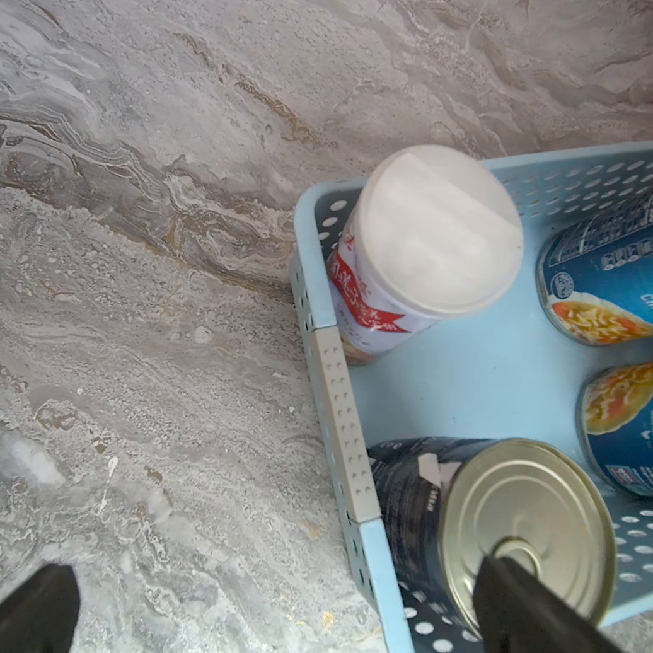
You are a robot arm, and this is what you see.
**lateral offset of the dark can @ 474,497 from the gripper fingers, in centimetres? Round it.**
7 cm to the right to line up with the dark can @ 474,497.

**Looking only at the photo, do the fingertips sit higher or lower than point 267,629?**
In the photo, the fingertips appear higher than point 267,629.

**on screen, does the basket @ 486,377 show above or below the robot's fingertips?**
The basket @ 486,377 appears above the robot's fingertips in the image.

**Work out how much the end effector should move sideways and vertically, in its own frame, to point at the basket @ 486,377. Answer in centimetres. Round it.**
To center the basket @ 486,377 on the tool axis, the gripper moves 14 cm to the right and 7 cm down.

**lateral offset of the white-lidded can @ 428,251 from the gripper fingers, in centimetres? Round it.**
6 cm to the right to line up with the white-lidded can @ 428,251.

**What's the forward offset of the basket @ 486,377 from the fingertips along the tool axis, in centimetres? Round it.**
18 cm from the fingertips.

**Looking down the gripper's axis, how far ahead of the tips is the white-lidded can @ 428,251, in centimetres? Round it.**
I'd say 9 cm.

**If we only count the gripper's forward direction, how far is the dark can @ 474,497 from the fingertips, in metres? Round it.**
I'd say 0.05 m.

